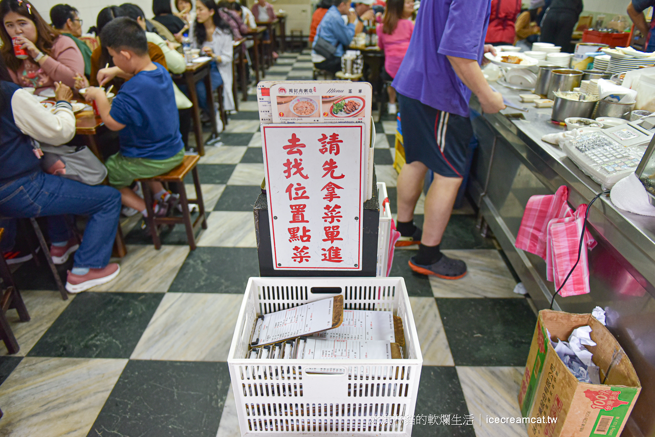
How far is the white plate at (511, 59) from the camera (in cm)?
218.8
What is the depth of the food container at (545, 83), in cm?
202.9
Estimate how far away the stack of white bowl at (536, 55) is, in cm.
229.3
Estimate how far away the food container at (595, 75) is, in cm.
193.5
